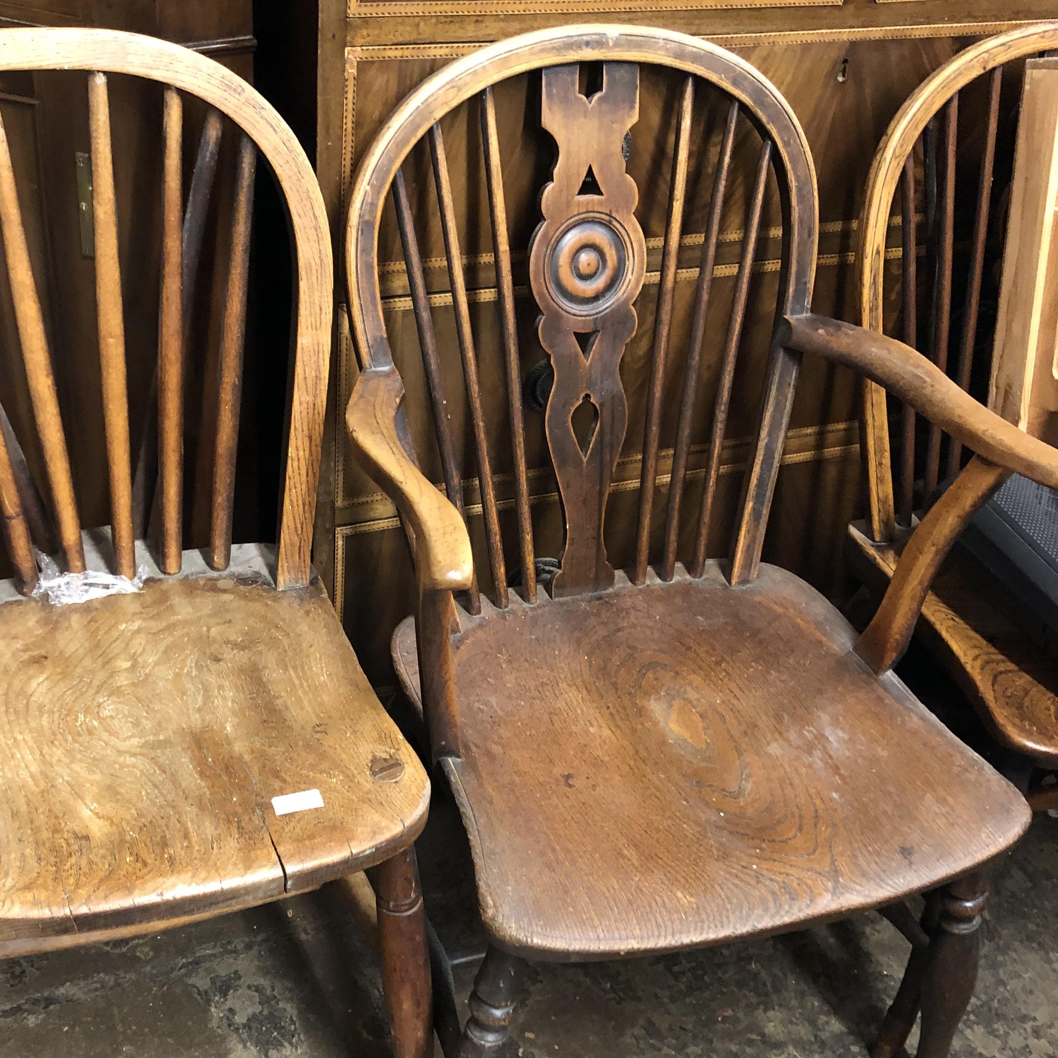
The distance from pixel [998, 114] to the pierced splat at [587, 298] is 0.43 meters.
The distance from pixel [874, 548] to pixel [547, 116] is 0.47 meters.
Looking through the camera, the pierced splat is about 1.43 meters away.
The range from the camera to pixel [953, 587] is 1.53 meters.
By my estimate, pixel [874, 548] is 1.55 meters from the camera.
